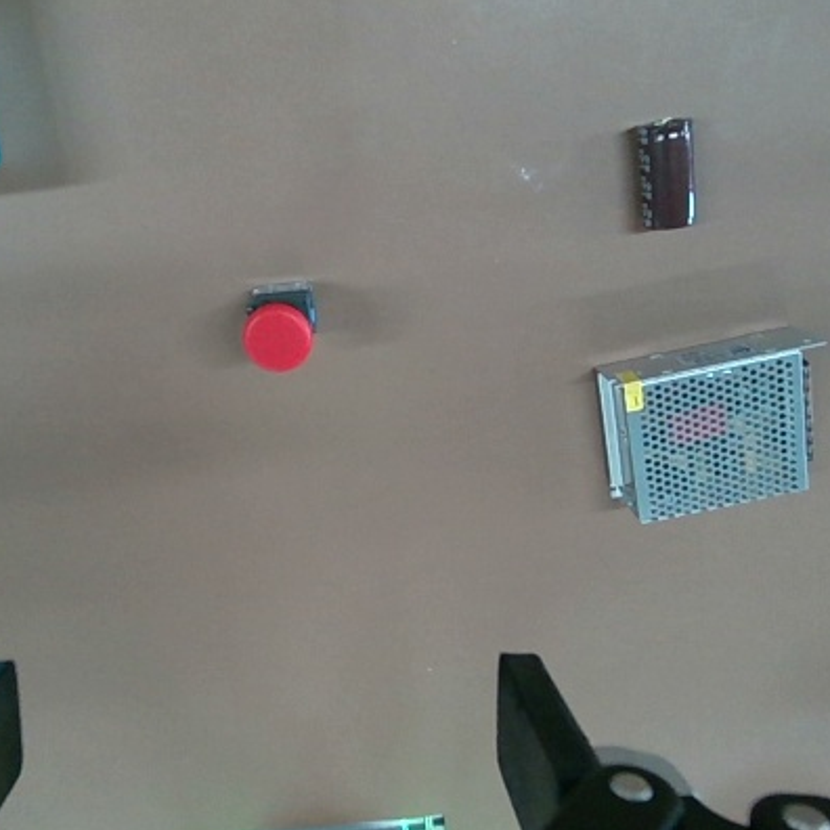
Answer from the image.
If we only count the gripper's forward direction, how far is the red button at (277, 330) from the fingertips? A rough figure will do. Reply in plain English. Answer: Along the tool axis, the red button at (277, 330) sits beyond the tool tip by 0.29 m.
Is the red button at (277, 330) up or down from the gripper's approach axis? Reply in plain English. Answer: To aim directly at the red button at (277, 330), the end effector must shift, in its own frame, up.
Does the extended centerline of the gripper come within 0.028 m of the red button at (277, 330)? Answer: no
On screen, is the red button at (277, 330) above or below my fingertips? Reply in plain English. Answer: In the image, the red button at (277, 330) is above the fingertips.
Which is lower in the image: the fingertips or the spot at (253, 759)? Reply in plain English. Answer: The spot at (253, 759) is lower in the image.
